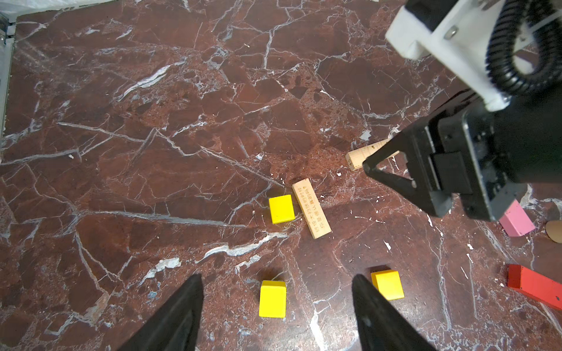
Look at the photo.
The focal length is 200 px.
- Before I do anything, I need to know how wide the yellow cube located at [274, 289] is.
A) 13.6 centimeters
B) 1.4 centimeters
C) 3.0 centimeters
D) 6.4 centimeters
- C
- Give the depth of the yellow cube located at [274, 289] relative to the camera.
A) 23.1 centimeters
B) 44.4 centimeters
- A
